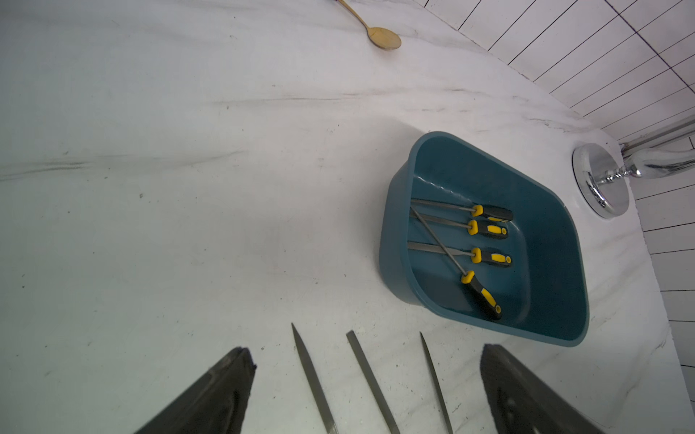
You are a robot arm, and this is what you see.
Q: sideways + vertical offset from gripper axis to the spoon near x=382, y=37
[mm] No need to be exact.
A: 32 millimetres to the right and 144 millimetres up.
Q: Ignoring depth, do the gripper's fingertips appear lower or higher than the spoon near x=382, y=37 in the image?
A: Lower.
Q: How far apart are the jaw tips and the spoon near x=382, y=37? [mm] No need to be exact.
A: 370 millimetres.
